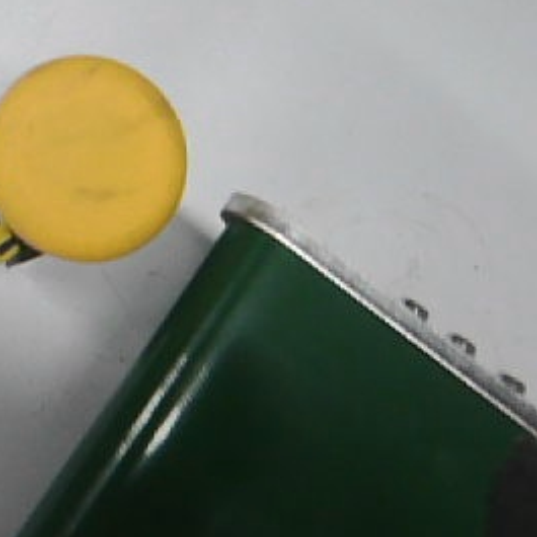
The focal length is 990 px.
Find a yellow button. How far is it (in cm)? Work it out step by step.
Location: (86, 152)
Endpoints: (84, 57), (84, 260)
Span in the image = 260 - 57 = 203 px
Real span: about 3.8 cm
Distance from the camera = focal length * real span / span in the image = 990 * 3.8 / 203 = 18.5 cm
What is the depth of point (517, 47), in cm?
29.3
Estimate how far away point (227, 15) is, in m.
0.270
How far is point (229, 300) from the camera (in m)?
0.199
